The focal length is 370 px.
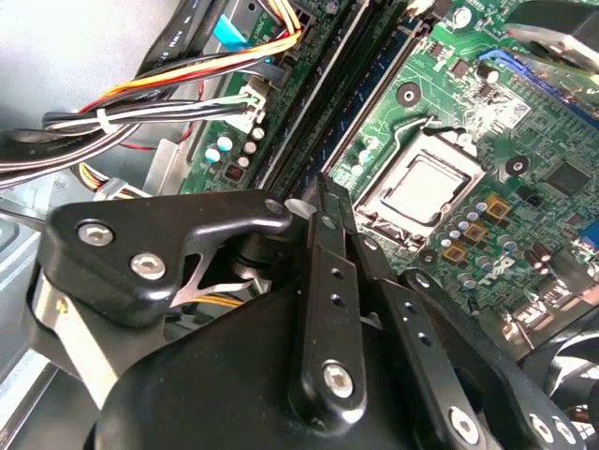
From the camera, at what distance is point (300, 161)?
0.195 m

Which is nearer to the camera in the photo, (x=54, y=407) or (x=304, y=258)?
(x=304, y=258)

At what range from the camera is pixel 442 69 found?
0.574ft

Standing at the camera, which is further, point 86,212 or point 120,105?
point 120,105

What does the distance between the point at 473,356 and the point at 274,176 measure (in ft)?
0.427

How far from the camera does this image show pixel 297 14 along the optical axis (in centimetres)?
14.3

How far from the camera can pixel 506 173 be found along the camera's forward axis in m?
0.203

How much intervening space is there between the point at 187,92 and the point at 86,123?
6.4 centimetres

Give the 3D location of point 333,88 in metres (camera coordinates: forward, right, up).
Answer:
(0.173, 0.016, 0.062)

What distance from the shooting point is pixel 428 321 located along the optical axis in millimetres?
93

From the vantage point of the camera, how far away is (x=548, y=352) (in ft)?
0.664

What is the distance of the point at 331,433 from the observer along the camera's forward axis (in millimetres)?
62

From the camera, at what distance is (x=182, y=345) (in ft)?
0.218

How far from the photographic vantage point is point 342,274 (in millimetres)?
97

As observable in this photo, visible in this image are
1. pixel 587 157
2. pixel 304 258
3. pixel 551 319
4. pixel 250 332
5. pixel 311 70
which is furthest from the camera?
pixel 551 319

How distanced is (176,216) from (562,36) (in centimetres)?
12.4

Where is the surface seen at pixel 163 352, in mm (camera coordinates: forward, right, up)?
(64, -23, -23)

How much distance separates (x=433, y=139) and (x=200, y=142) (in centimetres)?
12.3

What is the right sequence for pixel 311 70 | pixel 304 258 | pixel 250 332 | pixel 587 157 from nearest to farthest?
1. pixel 250 332
2. pixel 304 258
3. pixel 311 70
4. pixel 587 157

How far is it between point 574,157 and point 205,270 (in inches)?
7.99

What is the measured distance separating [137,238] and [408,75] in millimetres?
150

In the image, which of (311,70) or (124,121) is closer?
(124,121)

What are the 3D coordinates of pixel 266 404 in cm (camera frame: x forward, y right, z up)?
(6.3, -0.5, -3.1)
